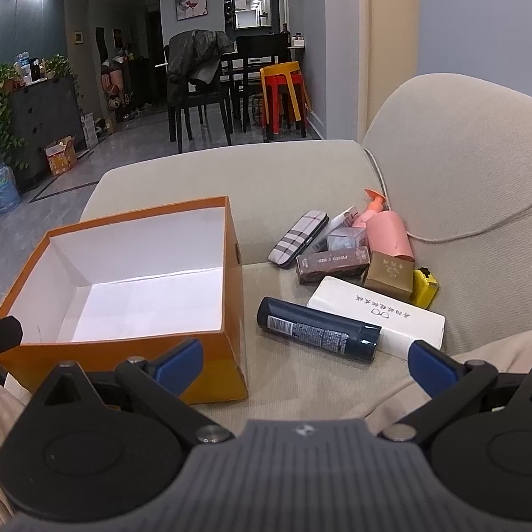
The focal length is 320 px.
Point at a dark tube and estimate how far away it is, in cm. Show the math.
Location: (319, 330)
Edge pixels: (257, 314), (376, 346)
Apparent span = sqrt((376 - 257)**2 + (346 - 314)**2) = 123 px
Actual span ~ 14.1 cm
Distance from the camera = focal length * actual span / apparent span = 320 * 14.1 / 123 = 36.7 cm
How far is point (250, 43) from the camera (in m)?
1.933
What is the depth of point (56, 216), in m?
1.461
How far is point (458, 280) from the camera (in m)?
0.357
